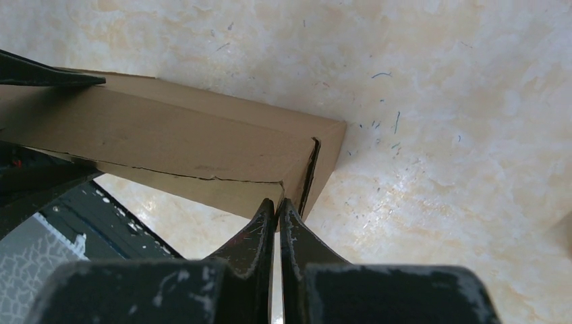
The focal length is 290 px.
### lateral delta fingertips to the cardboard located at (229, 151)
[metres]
0.025m to the left

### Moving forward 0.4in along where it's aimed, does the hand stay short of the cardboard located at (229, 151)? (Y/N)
Y

